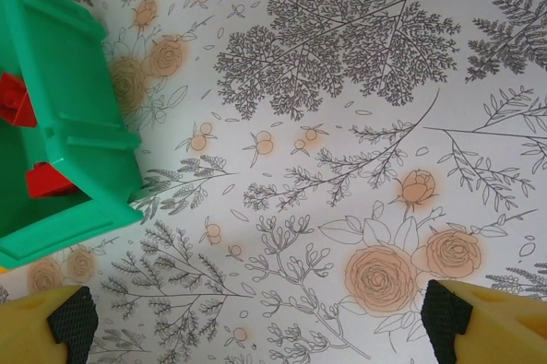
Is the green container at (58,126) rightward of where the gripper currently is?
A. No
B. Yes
A. No
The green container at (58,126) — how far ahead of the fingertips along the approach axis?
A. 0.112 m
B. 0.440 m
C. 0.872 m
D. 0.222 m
A. 0.112 m
